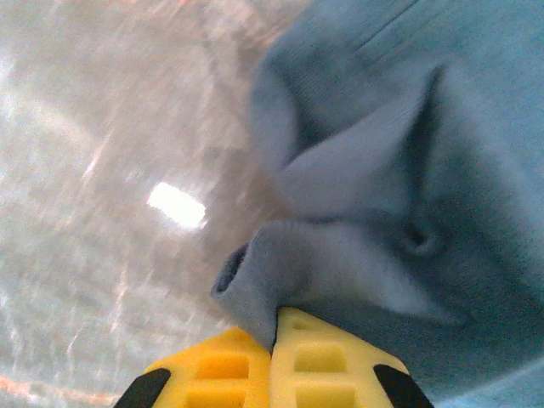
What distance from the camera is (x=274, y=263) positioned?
0.080 m

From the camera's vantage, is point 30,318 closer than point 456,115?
No

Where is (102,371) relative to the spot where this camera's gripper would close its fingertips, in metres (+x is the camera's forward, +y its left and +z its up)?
(0.018, 0.057, -0.022)

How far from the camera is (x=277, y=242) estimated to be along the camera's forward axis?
0.080 m

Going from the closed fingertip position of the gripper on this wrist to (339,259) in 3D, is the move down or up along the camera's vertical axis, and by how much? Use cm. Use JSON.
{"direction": "up", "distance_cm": 2.2}

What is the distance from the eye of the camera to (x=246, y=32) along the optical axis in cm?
7.0

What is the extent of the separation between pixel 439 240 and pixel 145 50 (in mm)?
80

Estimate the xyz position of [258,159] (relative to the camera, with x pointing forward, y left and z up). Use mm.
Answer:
(80, 2, 11)

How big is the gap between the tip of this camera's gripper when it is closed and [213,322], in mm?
19

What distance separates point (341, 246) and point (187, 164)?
0.042 meters

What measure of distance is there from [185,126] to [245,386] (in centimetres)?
5.6

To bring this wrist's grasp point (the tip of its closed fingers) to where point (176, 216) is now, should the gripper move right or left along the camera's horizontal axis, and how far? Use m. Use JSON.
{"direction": "left", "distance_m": 0.025}

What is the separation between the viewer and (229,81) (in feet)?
0.243

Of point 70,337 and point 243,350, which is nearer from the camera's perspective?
point 243,350

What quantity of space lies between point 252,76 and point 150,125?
27 millimetres

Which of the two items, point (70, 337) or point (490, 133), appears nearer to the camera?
point (490, 133)

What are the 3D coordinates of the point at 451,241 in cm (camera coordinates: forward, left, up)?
(7.8, -4.3, -0.9)

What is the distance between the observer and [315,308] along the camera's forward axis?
0.271 ft

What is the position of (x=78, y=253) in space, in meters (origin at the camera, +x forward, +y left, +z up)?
(0.094, 0.054, -0.014)

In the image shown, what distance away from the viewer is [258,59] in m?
0.072

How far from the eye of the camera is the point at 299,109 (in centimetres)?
7.3

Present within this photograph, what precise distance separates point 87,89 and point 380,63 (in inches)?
2.59

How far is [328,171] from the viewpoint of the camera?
0.075 meters

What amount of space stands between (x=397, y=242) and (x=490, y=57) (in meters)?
0.044

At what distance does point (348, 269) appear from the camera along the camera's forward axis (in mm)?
78
